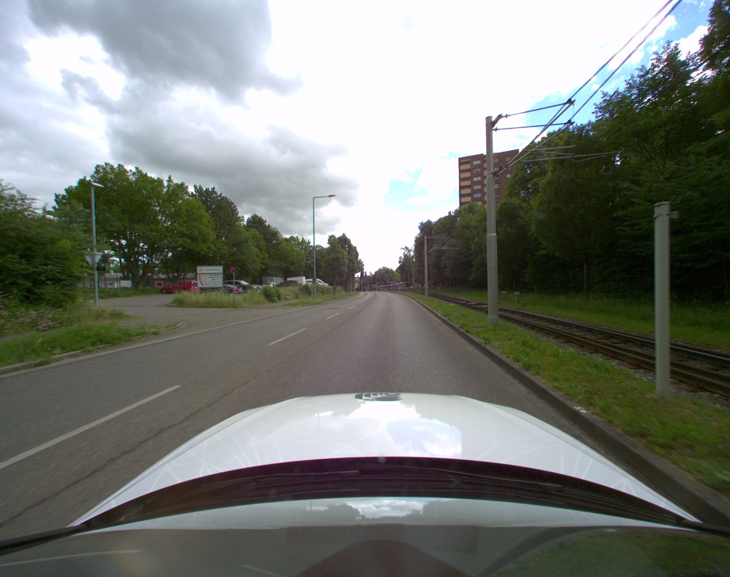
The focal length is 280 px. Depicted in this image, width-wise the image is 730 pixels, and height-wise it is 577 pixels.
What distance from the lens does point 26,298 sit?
35.3ft

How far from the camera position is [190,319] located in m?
13.8

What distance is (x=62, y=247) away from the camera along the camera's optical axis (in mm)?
11230

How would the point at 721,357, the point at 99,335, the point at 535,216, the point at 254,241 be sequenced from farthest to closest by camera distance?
1. the point at 254,241
2. the point at 535,216
3. the point at 99,335
4. the point at 721,357

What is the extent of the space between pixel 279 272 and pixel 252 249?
1488 cm

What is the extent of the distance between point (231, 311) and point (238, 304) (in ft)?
8.57

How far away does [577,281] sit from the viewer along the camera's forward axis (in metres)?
24.0

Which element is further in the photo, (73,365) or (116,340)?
(116,340)

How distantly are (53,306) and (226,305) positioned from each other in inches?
411

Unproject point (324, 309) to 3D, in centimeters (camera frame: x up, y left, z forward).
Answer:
(-147, 276, 1976)

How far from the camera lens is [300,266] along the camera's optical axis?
7168cm

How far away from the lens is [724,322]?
27.0 feet

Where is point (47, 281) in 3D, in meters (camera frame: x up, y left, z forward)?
(0.26, 11.58, 10.66)

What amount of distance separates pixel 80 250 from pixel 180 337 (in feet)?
21.3

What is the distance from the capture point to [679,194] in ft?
39.6

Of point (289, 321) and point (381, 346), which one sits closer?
point (381, 346)

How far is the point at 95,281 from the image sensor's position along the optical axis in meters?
13.2

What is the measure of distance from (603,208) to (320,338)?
1763 centimetres

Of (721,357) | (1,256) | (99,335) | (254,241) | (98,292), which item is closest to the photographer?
(721,357)

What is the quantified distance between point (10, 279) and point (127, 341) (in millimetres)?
6196

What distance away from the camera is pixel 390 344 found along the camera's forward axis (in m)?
7.33

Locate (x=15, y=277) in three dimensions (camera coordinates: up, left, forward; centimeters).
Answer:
(36, 1197, 1005)

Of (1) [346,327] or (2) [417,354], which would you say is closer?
(2) [417,354]
